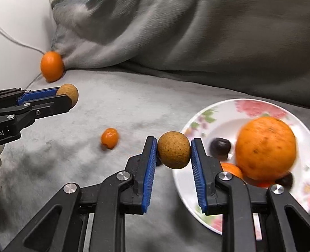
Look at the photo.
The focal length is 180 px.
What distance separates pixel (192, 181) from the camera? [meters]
0.170
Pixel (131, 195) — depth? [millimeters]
75
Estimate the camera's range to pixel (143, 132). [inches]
9.7
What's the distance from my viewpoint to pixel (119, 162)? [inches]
8.8
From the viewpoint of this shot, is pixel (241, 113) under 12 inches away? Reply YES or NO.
YES
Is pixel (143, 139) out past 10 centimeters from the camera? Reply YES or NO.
YES
